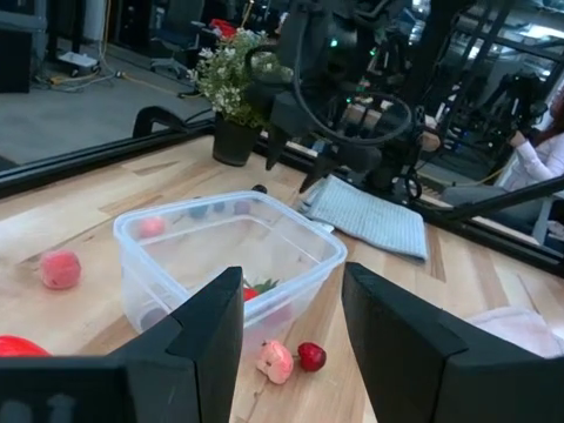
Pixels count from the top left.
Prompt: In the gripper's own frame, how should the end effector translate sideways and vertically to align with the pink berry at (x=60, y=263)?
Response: 167 millimetres left / 85 millimetres down

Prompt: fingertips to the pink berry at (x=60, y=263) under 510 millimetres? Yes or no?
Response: yes

